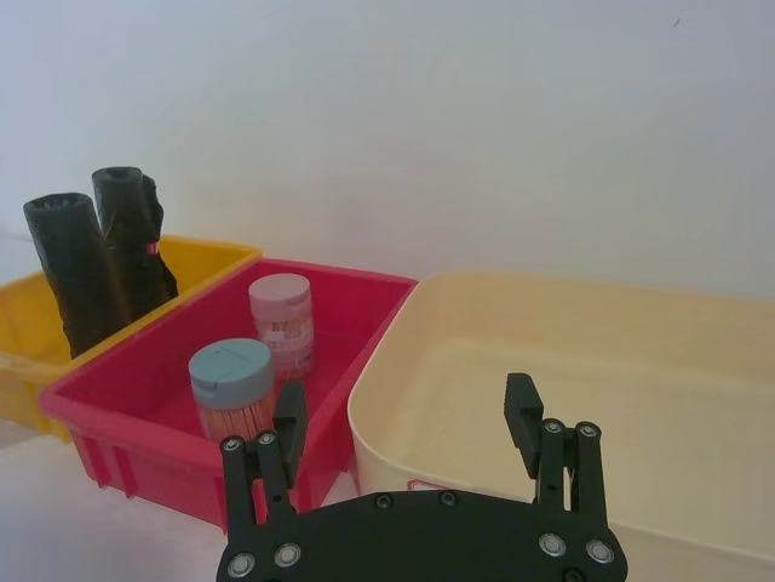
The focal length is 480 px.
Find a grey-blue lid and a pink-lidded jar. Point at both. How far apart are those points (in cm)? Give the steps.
Grey-blue lid: at (230, 372), depth ≈ 28.3 cm
Pink-lidded jar: at (281, 297), depth ≈ 37.3 cm
Difference across the image ≈ 4.5 cm
Depth difference = 37.3 − 28.3 = 9.0 cm
Total distance = √(difference across the image² + depth difference²) = √(4.5² + 9.0²) = 10.1 cm
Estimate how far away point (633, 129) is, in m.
0.40
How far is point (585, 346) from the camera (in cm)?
42.9
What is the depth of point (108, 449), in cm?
27.6
